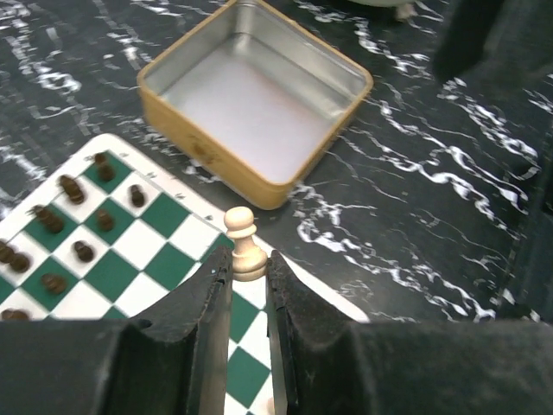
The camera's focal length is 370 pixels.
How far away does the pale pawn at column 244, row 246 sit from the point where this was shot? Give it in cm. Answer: 14
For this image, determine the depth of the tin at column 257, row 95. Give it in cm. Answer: 44
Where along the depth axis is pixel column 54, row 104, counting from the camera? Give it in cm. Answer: 38
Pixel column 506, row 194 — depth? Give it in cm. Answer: 46
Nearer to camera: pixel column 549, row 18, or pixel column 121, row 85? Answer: pixel column 549, row 18
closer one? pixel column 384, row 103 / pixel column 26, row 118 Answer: pixel column 26, row 118
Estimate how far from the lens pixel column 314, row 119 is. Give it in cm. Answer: 44
